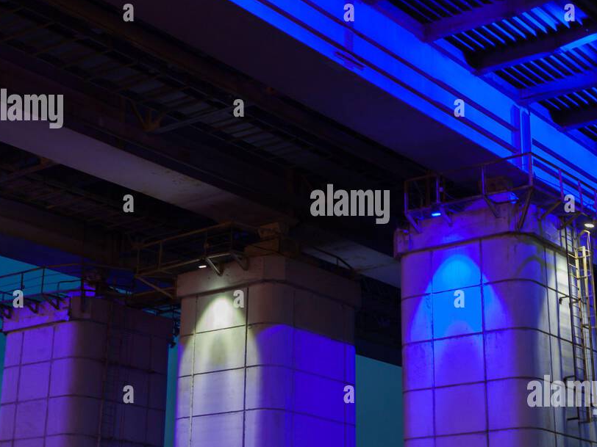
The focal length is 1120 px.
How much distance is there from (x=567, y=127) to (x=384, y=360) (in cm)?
2345

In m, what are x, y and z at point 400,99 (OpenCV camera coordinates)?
(2.11, -2.57, 23.03)

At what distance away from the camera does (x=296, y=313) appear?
3190 centimetres

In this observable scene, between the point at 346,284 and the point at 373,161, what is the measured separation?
275 inches

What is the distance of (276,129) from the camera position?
28.0 meters

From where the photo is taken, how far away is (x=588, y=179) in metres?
28.8

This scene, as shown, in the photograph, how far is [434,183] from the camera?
29569 millimetres

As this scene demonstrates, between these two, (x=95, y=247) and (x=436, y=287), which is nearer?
(x=436, y=287)

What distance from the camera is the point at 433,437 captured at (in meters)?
25.6

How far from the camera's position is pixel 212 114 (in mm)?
26785

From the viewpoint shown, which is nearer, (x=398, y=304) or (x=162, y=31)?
(x=162, y=31)

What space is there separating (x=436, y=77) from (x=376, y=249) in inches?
406

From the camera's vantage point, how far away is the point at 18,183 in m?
32.1

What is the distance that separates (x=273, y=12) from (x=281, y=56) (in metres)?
1.26

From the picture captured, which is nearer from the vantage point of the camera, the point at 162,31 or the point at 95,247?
the point at 162,31

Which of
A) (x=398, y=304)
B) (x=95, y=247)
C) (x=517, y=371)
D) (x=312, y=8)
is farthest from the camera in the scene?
(x=398, y=304)

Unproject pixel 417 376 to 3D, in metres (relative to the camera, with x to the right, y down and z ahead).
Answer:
(2.82, 3.63, 26.23)

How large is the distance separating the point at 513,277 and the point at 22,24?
39.9ft

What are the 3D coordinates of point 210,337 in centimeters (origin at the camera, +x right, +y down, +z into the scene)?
(-253, 328, 3223)

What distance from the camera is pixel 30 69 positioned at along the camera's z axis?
25432mm

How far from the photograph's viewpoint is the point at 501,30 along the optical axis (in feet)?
80.3

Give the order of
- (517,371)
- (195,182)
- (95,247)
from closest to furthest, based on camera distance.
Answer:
1. (517,371)
2. (195,182)
3. (95,247)

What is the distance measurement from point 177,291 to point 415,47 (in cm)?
1323
